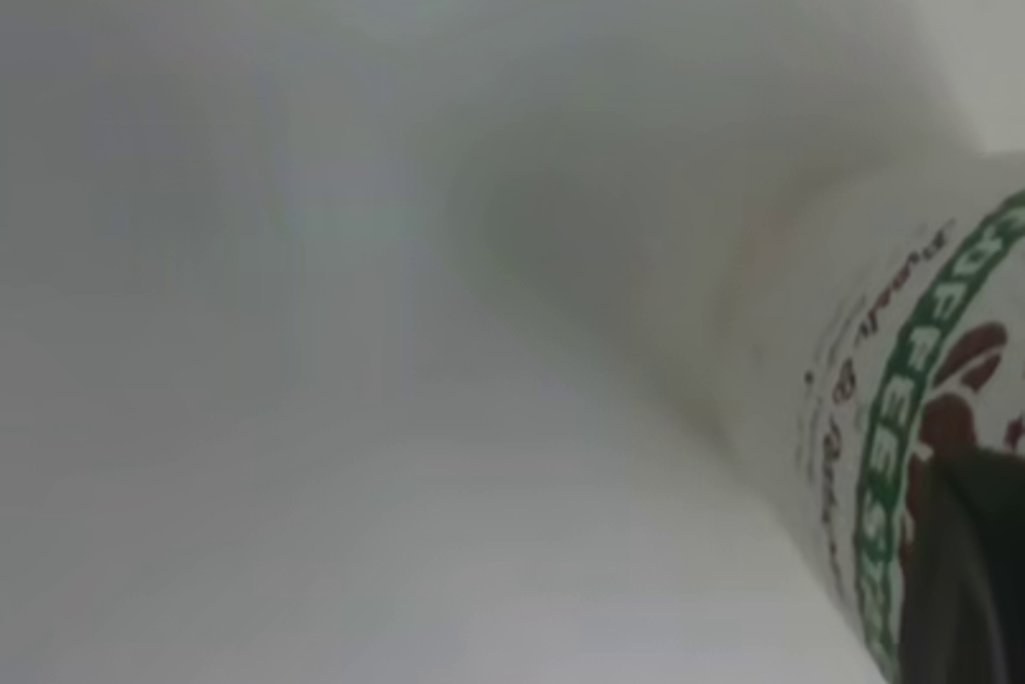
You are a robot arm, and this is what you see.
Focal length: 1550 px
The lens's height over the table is 8.8 inches.
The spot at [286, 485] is 0.0 inches above the table.
